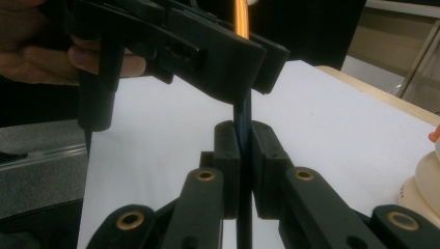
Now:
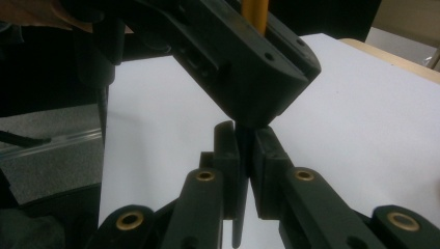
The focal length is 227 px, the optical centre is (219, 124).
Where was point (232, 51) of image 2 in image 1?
moved
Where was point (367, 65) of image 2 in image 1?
[340, 91]
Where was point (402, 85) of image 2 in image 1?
[369, 110]
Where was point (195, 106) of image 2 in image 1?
[180, 123]
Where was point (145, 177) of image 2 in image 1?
[129, 191]
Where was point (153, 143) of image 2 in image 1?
[137, 158]
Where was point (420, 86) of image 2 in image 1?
[385, 111]
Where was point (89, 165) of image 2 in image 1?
[67, 182]
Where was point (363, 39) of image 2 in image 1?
[339, 68]
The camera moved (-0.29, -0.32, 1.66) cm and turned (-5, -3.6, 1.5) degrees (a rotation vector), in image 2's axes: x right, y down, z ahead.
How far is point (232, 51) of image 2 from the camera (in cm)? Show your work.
Match in image 1: it moved, so can't triangulate
Estimated depth ≈ 6.2 cm
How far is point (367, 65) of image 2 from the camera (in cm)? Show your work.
Match in image 1: (340, 91)
Lens distortion: small
Without the rotation = (340, 91) rotated by (5, 3.6, -1.5) degrees = (360, 65)
Parallax in x = 360 − 367 = -7 px, too small to triangulate
Estimated depth ≈ 40.6 cm
